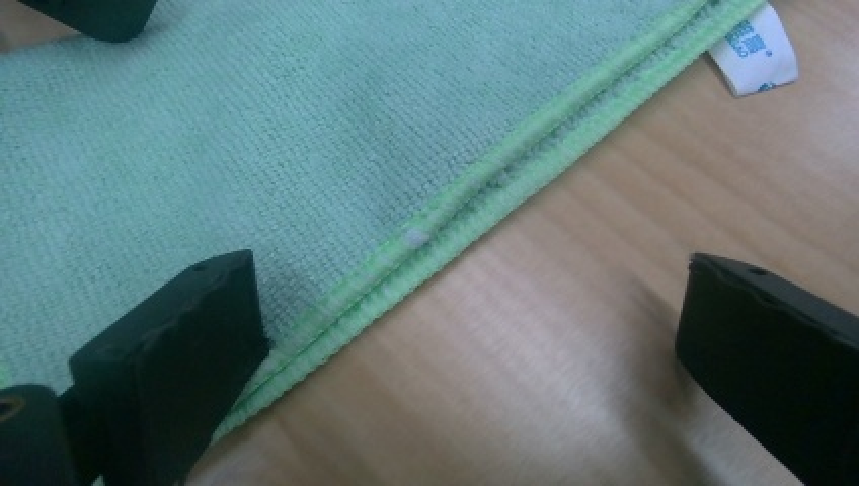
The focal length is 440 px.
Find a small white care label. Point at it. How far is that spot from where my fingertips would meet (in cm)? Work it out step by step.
Where the fingertips would meet: at (463, 268), depth ~ 11.2 cm
Small white care label: at (752, 55), depth ~ 12.9 cm
Ahead = object depth - fingertip depth = 12.9 - 11.2 = 1.7 cm
Right of the fingertips ~ 8.7 cm
Down from the fingertips ~ -6.2 cm
Straight-line distance = sqrt(ahead**2 + right**2 + down**2) = sqrt(1.7**2 + 8.7**2 + (-6.2)**2) = 10.8 cm
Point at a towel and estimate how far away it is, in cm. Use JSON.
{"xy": [327, 134], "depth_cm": 10.5}
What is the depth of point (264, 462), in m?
0.09
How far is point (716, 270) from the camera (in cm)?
7.5
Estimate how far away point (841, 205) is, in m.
0.11
